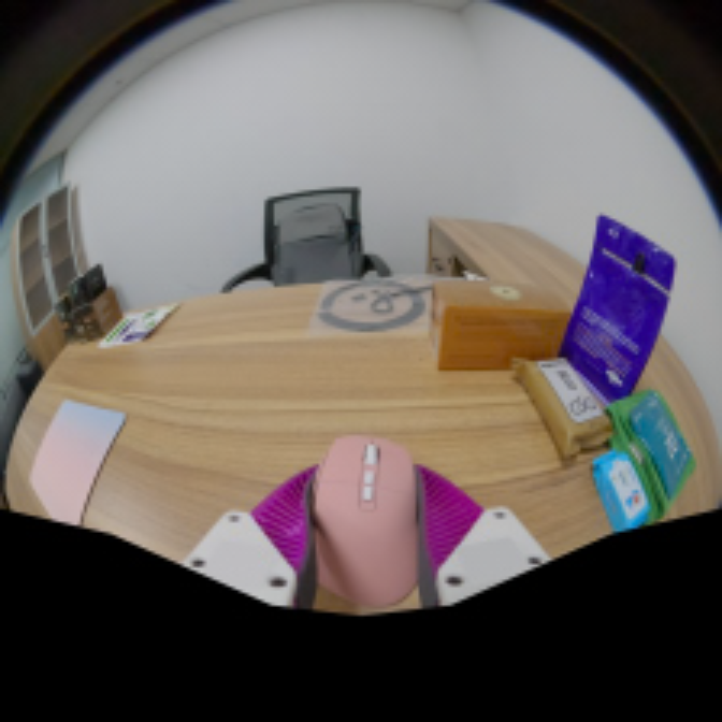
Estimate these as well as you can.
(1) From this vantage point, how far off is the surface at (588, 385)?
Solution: 24.5 cm
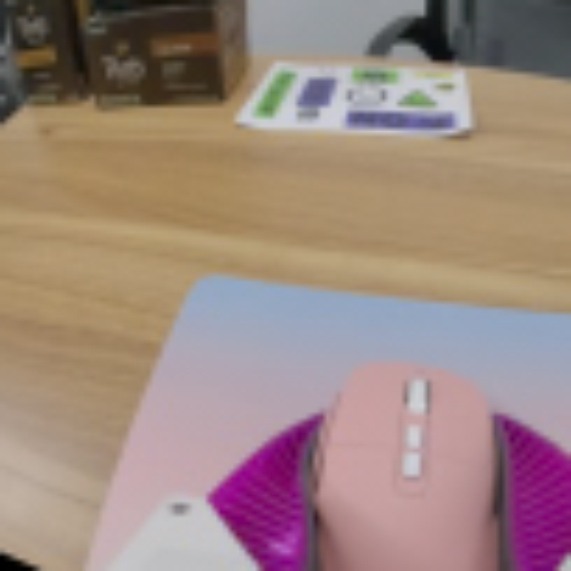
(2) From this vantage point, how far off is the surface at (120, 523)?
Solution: 19.0 cm
